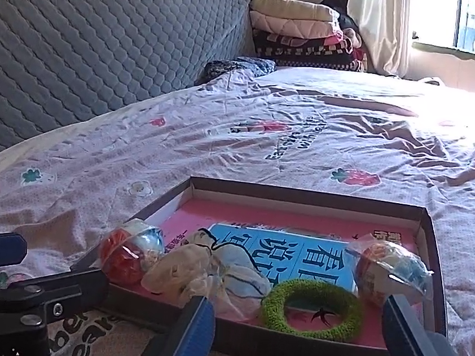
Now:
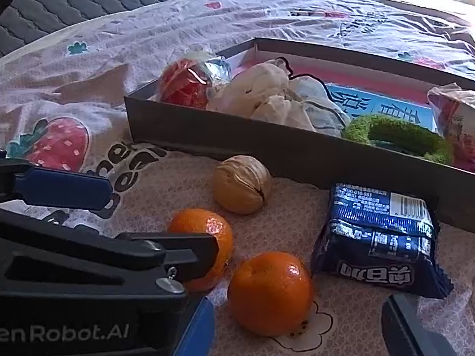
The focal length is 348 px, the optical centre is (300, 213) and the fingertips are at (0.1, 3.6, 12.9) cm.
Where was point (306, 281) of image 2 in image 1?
out of view
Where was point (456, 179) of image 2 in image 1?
[357, 352]
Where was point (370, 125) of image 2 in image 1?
[286, 295]
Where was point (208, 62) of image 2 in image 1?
[141, 233]
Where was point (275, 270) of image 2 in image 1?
out of view
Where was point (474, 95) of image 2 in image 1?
[387, 249]
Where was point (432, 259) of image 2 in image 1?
out of view
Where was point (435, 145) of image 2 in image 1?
[347, 309]
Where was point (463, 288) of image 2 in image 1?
out of view
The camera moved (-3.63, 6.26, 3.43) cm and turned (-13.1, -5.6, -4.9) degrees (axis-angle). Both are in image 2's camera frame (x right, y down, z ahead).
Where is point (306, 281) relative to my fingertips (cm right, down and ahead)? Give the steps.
In image 1: out of view, so can't triangulate
Depth ≈ 14.5 cm
Right of the camera = (x - centre x) · depth / focal length = (306 - 300) · 14.5 / 348 = 0.2 cm
Down from the camera = (y - centre y) · depth / focal length = (281 - 213) · 14.5 / 348 = 2.8 cm
Offset = (right, down, depth) - fingertips = (0.2, 2.8, 14.5) - (0.1, 3.6, 12.9) = (0.1, -0.8, 1.6) cm
Between the fingers? no
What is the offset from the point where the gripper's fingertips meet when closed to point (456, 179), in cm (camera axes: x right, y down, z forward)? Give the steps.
In image 1: (357, 352)
Lens distortion: too large to triangulate
Depth ≈ 18.0 cm
Right of the camera ≈ 8.7 cm
Down from the camera ≈ -1.9 cm
Offset = (right, down, depth) - fingertips = (8.7, -1.9, 18.0) - (0.1, 3.6, 12.9) = (8.6, -5.5, 5.1) cm
Between the fingers? no
